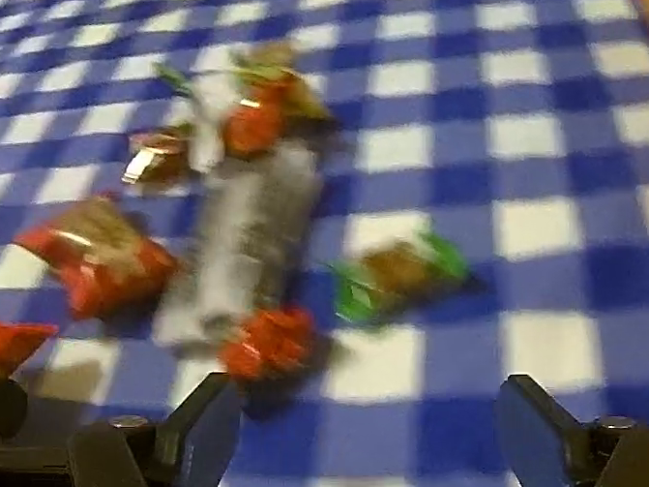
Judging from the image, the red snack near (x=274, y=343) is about 0.028 m long.
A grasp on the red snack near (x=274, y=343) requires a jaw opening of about 0.020 m.
